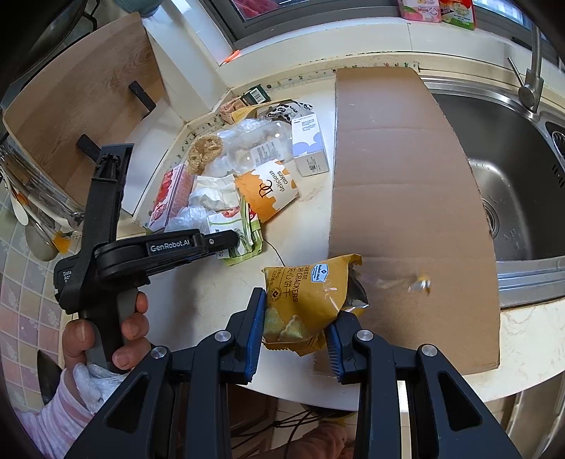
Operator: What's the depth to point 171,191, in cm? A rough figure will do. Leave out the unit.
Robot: 30
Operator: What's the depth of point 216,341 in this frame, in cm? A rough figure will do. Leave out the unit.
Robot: 8
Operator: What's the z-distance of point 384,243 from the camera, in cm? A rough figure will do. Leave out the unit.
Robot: 18
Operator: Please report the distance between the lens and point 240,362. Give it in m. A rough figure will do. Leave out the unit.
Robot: 0.07
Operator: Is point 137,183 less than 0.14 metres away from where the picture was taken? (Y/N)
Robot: N
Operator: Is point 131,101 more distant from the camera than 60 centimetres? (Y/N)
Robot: N
